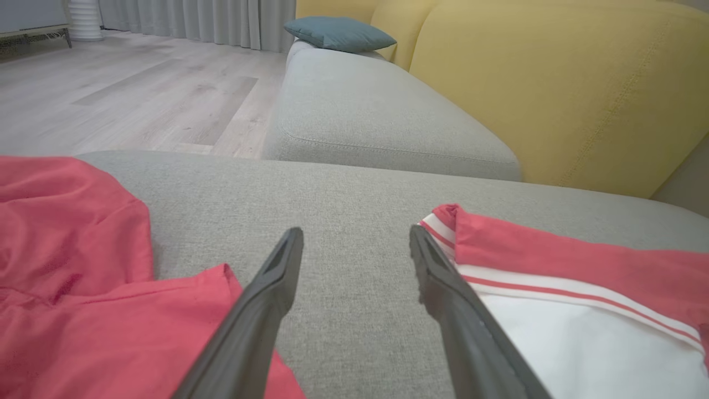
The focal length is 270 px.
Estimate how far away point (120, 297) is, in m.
0.138
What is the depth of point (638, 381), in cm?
13.4
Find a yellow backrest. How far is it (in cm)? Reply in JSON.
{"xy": [554, 83], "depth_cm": 57.4}
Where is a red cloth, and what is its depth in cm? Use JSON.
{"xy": [72, 265], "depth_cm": 14.2}
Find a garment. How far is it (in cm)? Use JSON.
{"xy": [554, 265], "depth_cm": 18.2}
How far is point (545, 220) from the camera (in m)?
0.294
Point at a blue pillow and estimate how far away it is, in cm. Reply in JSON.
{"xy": [338, 34], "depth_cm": 135.5}
